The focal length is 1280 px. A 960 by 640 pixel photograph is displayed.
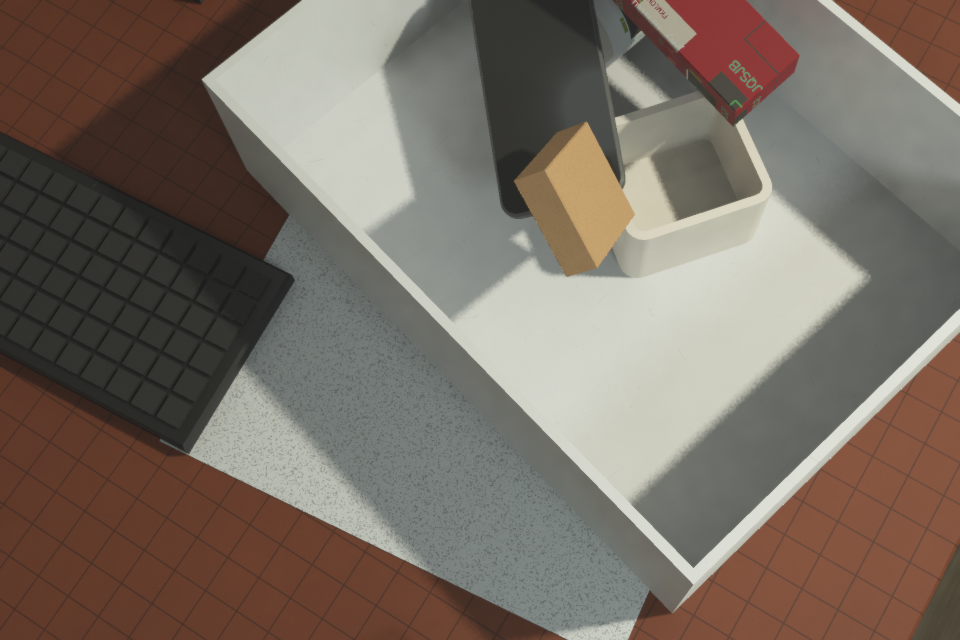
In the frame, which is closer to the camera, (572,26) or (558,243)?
(558,243)

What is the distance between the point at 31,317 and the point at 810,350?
0.494 m

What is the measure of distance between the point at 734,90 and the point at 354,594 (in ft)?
1.214

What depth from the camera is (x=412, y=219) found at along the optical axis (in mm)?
841

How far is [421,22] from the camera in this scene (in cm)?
87.4

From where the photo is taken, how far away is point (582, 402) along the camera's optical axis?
79.3 cm

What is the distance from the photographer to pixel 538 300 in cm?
81.8

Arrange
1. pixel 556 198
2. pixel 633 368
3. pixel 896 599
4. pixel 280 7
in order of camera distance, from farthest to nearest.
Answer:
pixel 280 7, pixel 633 368, pixel 896 599, pixel 556 198

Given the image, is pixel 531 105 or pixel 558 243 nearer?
pixel 558 243

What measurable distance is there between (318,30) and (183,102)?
0.143m

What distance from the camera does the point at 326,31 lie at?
79.8 cm

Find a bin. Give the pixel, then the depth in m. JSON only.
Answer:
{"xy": [686, 181], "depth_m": 0.837}

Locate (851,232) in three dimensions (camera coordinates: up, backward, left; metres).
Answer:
(0.056, -0.822, -0.239)

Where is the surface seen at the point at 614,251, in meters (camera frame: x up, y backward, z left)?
(0.044, -0.824, -0.087)

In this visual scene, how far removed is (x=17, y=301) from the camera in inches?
32.28

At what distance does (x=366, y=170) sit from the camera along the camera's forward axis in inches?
33.67

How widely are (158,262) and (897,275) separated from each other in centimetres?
47.2

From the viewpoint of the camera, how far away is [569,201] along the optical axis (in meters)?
0.705
